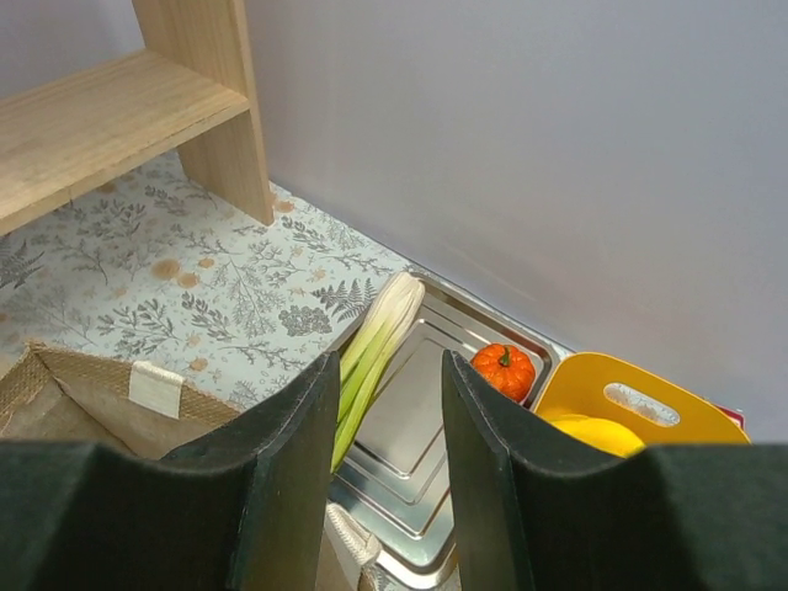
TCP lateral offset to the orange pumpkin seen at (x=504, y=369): 5 inches to the right
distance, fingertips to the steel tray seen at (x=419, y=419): 18 inches
